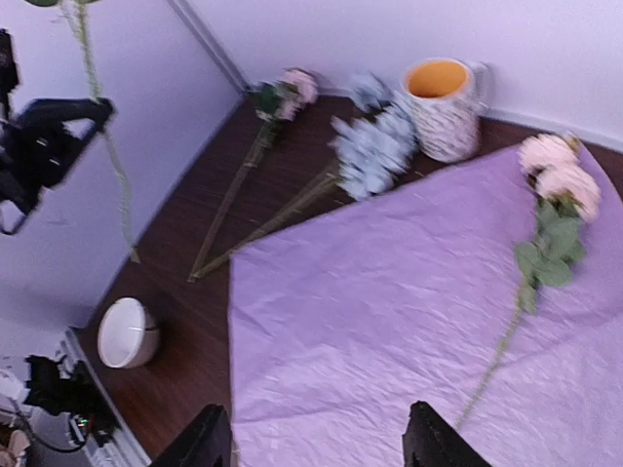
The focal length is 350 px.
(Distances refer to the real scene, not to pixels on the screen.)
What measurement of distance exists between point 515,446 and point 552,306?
6.00 inches

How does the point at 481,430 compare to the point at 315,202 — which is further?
the point at 315,202

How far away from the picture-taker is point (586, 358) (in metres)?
0.260

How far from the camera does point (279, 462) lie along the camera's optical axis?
34.6 cm

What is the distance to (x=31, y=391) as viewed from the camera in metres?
0.393

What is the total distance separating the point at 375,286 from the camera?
1.353 ft

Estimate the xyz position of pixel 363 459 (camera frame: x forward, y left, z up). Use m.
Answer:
(0.314, -0.056, -0.240)

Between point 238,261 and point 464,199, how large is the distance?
0.337m

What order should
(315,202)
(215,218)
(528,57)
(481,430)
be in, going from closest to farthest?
(481,430) → (528,57) → (315,202) → (215,218)

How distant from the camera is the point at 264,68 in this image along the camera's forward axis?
72.1cm

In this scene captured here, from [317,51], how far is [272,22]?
106 millimetres

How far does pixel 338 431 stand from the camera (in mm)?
341

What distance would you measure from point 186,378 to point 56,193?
448 millimetres

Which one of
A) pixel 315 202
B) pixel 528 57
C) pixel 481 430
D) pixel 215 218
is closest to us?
pixel 481 430

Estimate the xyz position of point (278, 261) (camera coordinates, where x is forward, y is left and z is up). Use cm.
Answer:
(49.3, 4.7, -3.9)

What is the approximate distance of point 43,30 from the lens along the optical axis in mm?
433

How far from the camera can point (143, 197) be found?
2.356 feet

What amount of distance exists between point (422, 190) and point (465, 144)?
0.086 meters

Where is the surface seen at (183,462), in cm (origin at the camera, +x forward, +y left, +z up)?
(6.1, 2.8, -5.0)

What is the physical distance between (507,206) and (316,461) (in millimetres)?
376

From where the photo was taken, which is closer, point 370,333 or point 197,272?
point 370,333

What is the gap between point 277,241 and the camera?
51.2 centimetres

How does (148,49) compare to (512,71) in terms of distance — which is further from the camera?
(148,49)
